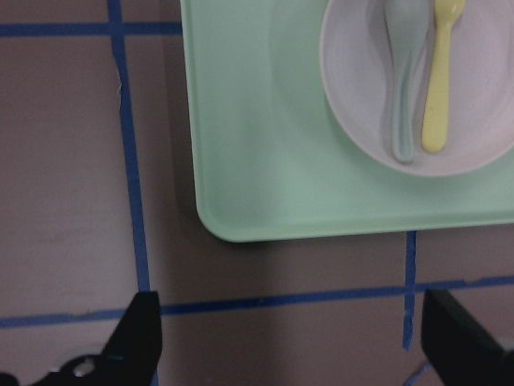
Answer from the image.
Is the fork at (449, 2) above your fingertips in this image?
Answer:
Yes.
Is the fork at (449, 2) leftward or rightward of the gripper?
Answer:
Right.
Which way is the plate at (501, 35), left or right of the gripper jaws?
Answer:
Right.
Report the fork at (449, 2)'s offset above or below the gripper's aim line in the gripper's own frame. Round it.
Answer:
Up 15cm.
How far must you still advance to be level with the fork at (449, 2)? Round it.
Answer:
22cm.
